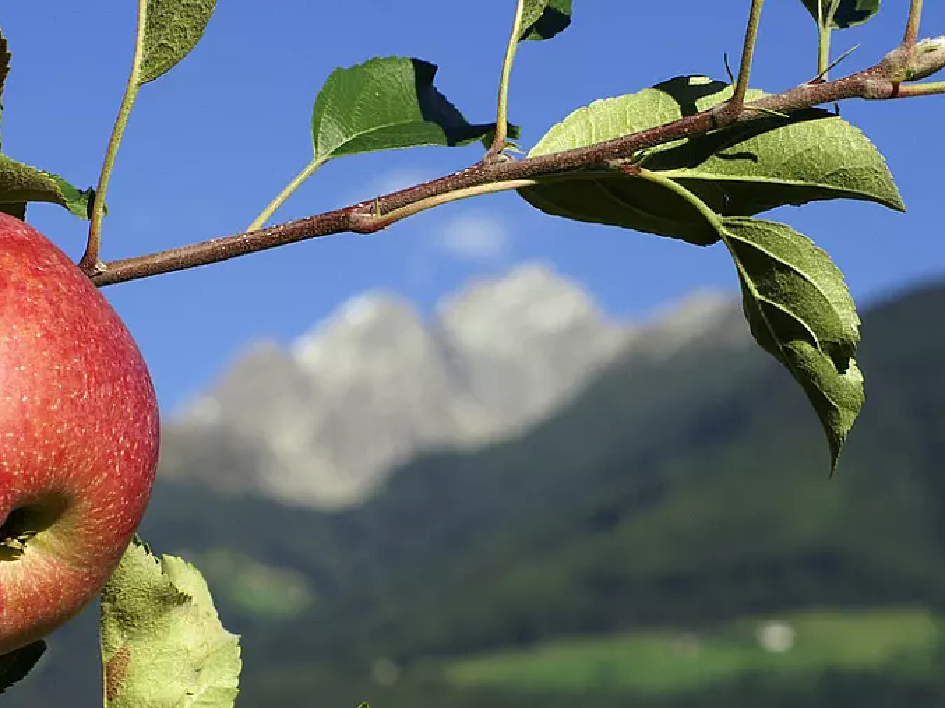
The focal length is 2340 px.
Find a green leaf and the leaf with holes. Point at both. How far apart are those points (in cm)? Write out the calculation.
Green leaf: at (708, 164), depth ≈ 40.7 cm
Leaf with holes: at (164, 673), depth ≈ 43.9 cm
Difference in the image plane ≈ 13.5 cm
Depth difference = 43.9 − 40.7 = 3.2 cm
Straight-line distance = √(difference in the image plane² + depth difference²) = √(13.5² + 3.2²) = 13.9 cm
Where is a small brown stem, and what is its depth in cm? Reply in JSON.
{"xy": [500, 179], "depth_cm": 40.6}
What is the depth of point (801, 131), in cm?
40.1
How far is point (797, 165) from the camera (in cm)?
40.3
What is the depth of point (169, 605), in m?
0.44
